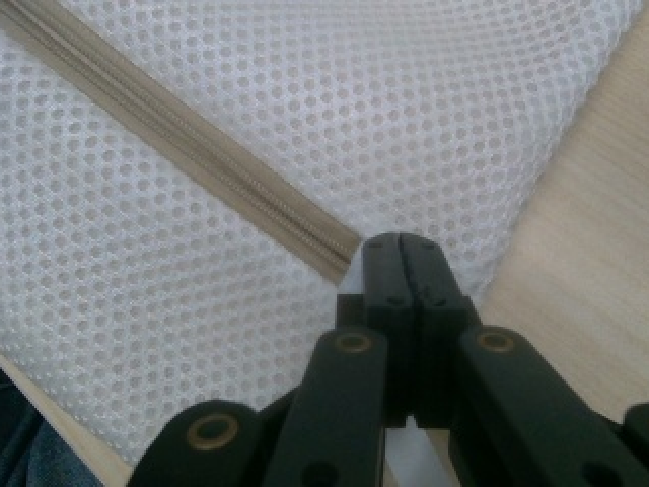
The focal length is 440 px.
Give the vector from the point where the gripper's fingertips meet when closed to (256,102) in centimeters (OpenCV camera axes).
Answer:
(-3.4, -4.2, 0.1)

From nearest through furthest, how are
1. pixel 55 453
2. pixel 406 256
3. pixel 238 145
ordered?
pixel 406 256
pixel 238 145
pixel 55 453

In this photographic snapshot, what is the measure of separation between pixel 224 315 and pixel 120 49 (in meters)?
0.08

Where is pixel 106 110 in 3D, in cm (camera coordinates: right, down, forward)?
(-6.0, -3.7, 12.5)

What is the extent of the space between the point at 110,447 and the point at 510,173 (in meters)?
0.12

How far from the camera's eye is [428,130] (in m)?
0.10

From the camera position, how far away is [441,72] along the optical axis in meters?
0.12

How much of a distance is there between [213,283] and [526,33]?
108mm

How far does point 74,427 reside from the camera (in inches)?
4.86

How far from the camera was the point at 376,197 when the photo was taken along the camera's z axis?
10.0cm

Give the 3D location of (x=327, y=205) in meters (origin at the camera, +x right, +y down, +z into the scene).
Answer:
(0.001, -0.009, 0.102)

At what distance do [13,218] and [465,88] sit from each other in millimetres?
131

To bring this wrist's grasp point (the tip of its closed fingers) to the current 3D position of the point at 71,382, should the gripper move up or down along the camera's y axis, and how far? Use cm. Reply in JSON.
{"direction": "down", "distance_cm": 3.0}

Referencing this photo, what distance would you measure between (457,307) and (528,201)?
2.30 inches

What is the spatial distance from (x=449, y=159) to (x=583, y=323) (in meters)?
0.05

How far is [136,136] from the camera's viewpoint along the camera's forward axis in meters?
0.13

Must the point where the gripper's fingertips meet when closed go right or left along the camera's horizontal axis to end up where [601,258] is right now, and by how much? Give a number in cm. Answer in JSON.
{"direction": "right", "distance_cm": 5.3}

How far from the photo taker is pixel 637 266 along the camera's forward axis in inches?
4.13

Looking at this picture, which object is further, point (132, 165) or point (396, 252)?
point (132, 165)

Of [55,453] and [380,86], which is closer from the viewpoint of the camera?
[380,86]

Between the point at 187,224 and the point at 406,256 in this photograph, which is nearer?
the point at 406,256

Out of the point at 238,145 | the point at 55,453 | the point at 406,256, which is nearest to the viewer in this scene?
the point at 406,256

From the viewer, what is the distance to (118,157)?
0.13m

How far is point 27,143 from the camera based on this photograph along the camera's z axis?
13.2 centimetres

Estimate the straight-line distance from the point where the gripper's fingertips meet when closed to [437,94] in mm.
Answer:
47

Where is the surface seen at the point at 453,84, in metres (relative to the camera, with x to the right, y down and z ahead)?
(0.035, -0.043, 0.117)

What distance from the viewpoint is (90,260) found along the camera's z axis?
0.12m
